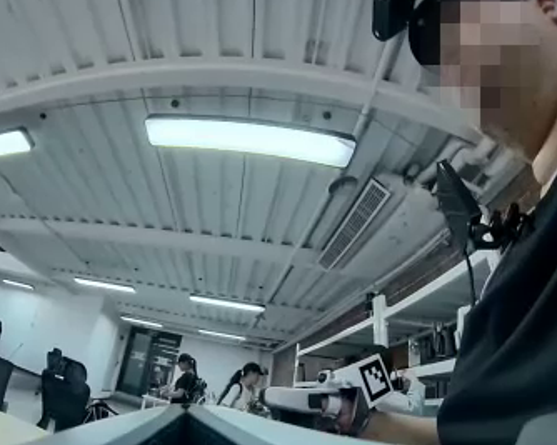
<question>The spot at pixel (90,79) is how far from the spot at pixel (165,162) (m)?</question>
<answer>The 3D distance between the spot at pixel (165,162) and the spot at pixel (90,79) comes to 0.94 m.</answer>
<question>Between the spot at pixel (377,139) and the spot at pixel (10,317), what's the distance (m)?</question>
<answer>The real-world distance between the spot at pixel (377,139) and the spot at pixel (10,317) is approximately 6.91 m.</answer>
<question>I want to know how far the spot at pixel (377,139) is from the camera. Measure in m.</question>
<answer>From the viewpoint of this photo, the spot at pixel (377,139) is 1.91 m away.</answer>
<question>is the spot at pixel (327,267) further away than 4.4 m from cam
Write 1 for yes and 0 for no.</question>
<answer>0</answer>
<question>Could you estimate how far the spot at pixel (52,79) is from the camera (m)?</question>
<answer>The z-distance from the camera to the spot at pixel (52,79) is 1.21 m.</answer>
